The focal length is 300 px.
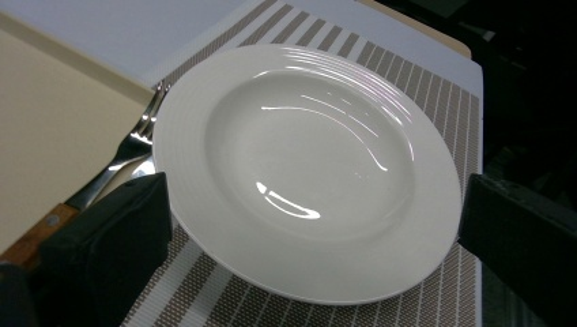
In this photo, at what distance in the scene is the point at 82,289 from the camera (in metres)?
0.052

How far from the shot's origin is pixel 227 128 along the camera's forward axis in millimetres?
216

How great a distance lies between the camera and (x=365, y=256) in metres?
0.166

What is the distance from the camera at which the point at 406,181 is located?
0.214 metres

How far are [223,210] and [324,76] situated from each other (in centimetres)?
15.6

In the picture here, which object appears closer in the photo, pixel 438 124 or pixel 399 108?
pixel 399 108

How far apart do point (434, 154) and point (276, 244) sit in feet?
0.461

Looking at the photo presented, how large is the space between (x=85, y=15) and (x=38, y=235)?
8.84 inches

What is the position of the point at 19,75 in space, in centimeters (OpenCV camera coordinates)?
(-19.8, -6.4, 21.7)

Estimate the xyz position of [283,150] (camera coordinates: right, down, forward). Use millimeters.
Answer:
(-3, -10, 226)

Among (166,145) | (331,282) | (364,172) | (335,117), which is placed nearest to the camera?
(331,282)

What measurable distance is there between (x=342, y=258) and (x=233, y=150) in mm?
105

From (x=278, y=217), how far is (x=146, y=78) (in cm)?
16.3

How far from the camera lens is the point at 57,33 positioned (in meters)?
0.254

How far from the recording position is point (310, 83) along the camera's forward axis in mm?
259

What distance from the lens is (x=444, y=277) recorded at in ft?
0.665

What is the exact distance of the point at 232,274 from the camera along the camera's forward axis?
17.1 centimetres

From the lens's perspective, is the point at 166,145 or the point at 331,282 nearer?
the point at 331,282

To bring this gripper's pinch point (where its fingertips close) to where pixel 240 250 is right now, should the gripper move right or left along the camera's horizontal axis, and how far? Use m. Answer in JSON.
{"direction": "left", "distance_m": 0.033}

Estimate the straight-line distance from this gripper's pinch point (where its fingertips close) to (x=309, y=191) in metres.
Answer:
0.100

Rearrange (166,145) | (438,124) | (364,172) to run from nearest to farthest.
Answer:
(166,145) → (364,172) → (438,124)

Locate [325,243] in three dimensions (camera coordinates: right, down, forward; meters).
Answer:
(0.023, 0.048, 0.178)

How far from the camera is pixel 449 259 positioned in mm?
212

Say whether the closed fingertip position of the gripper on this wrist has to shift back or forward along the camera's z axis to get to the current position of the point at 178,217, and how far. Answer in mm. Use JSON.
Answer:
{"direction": "forward", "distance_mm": 36}

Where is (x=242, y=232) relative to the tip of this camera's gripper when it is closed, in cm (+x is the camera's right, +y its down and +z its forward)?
(-3.3, 3.1, 4.7)

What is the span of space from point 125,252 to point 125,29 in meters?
0.284

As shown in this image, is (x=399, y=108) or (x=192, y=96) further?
(x=399, y=108)
